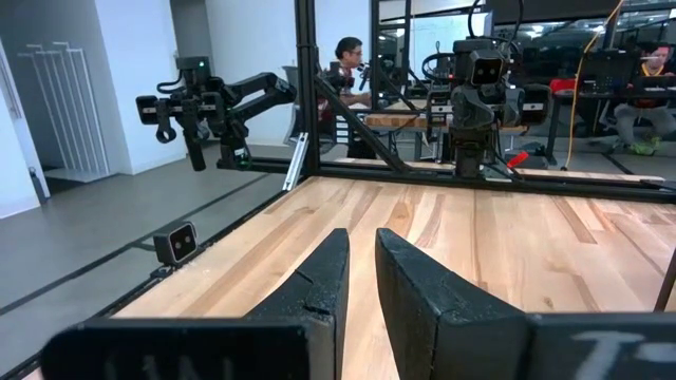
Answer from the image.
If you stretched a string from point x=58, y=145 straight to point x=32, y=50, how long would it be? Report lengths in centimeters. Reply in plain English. A straight line from point x=58, y=145 to point x=32, y=50 would be 92.5 cm long.
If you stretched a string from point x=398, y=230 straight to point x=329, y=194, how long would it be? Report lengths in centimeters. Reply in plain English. A straight line from point x=398, y=230 to point x=329, y=194 would be 21.0 cm long.
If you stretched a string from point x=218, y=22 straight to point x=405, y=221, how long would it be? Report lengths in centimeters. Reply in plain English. A straight line from point x=218, y=22 to point x=405, y=221 would be 410.9 cm long.
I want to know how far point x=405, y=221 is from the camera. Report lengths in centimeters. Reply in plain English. The distance from the camera to point x=405, y=221 is 58.3 cm.
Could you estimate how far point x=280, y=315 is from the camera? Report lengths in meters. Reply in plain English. Point x=280, y=315 appears at a camera distance of 0.059 m.
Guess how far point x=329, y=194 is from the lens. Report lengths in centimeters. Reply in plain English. Point x=329, y=194 sits 71.6 cm from the camera.
